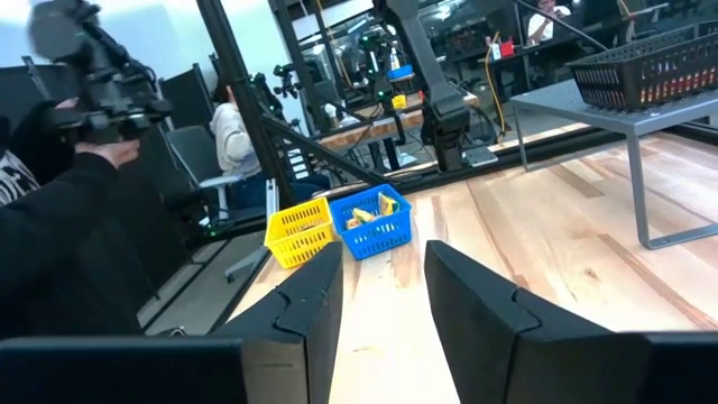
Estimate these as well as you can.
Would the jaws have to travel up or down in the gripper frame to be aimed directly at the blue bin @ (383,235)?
In the gripper's frame, the vertical direction toward the blue bin @ (383,235) is down.
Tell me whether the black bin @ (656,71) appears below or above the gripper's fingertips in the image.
The black bin @ (656,71) appears above the gripper's fingertips in the image.
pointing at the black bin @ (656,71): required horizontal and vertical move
The move is 273 millimetres to the right and 49 millimetres up.
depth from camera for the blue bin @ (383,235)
About 540 millimetres from the camera.
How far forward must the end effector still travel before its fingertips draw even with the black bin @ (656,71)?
The black bin @ (656,71): 269 millimetres.
